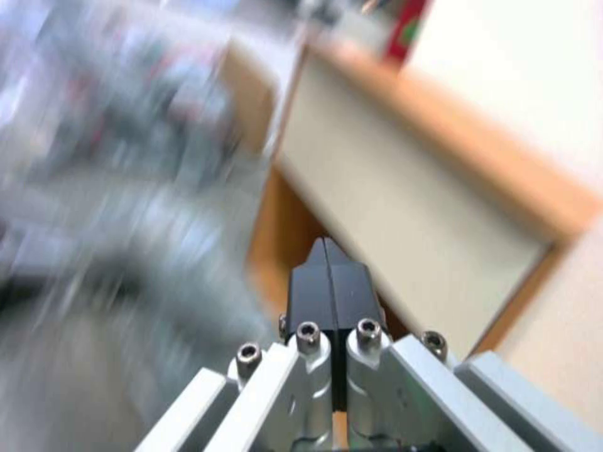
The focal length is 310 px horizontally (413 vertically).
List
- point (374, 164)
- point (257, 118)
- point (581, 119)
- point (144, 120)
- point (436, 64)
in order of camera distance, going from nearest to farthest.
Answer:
point (374, 164) → point (581, 119) → point (436, 64) → point (144, 120) → point (257, 118)

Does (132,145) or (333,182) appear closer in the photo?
(333,182)

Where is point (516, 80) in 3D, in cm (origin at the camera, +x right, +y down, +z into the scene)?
(39.6, -20.2, 55.5)

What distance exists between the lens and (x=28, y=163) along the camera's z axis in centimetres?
65.7

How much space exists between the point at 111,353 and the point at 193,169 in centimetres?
46.1

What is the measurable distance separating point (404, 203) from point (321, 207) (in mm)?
140

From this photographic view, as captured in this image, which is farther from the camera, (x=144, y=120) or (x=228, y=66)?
(x=228, y=66)

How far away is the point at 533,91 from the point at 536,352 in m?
0.36

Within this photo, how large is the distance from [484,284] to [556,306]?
14.16 inches

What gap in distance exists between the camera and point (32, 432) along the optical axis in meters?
0.41

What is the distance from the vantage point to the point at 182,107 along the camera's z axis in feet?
2.45

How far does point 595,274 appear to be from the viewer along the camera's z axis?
496 millimetres

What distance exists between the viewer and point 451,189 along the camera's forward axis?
0.32 metres

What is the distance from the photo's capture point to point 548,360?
0.55 m

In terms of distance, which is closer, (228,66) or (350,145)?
(350,145)

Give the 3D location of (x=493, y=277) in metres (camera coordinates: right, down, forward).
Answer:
(0.190, 0.038, 0.299)

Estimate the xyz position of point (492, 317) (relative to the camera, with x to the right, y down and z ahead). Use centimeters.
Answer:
(19.3, 6.9, 30.4)

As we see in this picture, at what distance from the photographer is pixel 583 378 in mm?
518

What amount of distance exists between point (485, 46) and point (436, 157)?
0.40m

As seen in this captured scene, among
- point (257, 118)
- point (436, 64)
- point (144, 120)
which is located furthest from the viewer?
point (257, 118)

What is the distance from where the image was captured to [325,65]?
1.385 ft

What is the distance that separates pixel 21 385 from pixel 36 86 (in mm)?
454

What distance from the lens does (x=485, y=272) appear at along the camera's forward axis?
0.998 feet
